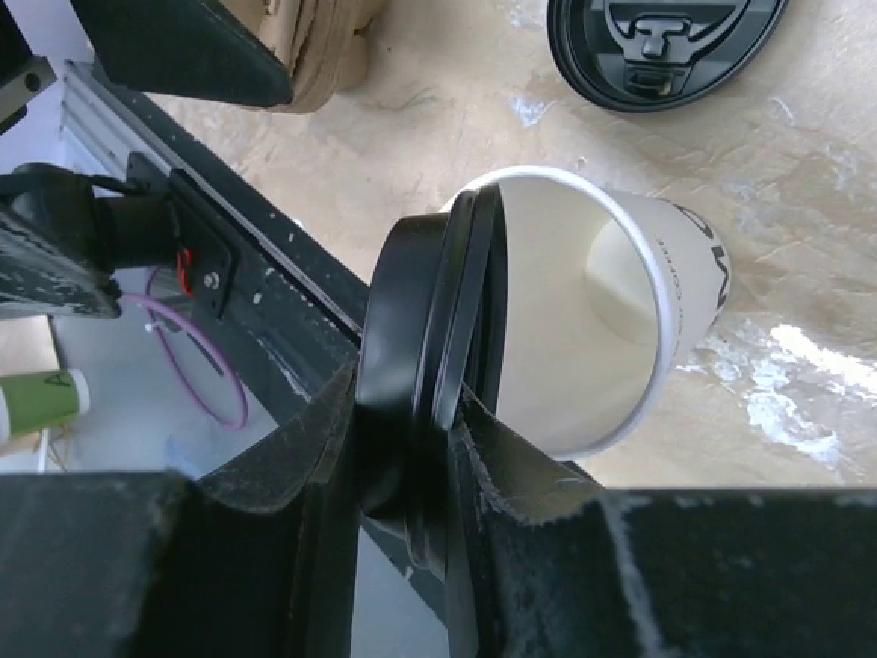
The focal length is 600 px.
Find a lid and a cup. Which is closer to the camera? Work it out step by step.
Lid: at (656, 14), depth ≈ 23.5 cm
Cup: at (620, 276), depth ≈ 27.0 cm
Comparison: 23.5 < 27.0
Closer to the camera: lid
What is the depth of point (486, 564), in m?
0.065
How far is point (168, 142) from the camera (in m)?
0.542
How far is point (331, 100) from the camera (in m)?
0.383
